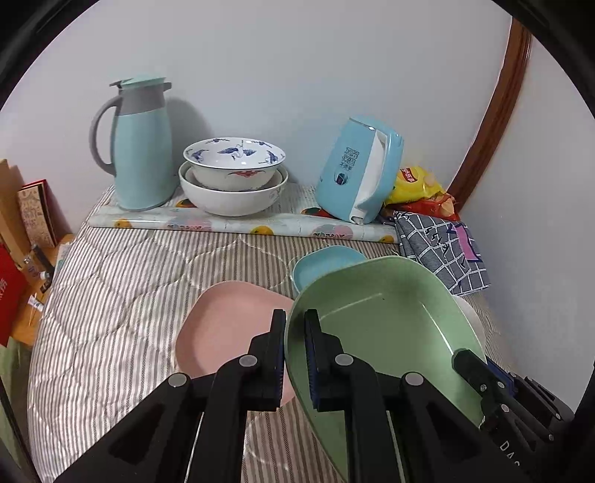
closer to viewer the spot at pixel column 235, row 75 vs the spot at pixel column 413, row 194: the spot at pixel column 235, row 75
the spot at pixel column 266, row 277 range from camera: 33 cm
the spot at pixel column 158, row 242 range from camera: 32 cm
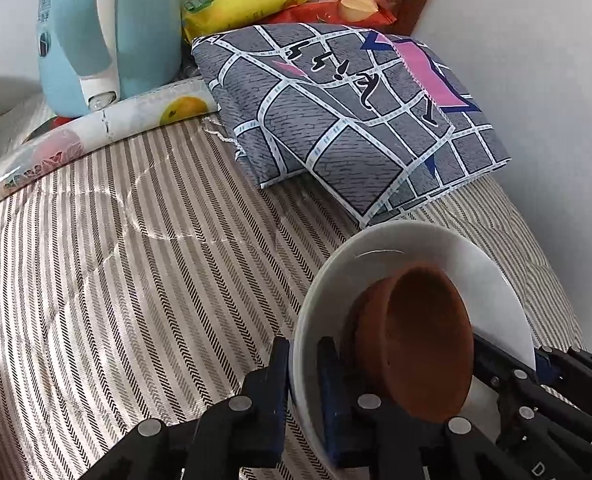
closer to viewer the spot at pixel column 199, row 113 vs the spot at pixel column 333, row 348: the spot at pixel column 333, row 348
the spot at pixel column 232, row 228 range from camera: 17 cm
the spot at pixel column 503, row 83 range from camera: 30 cm
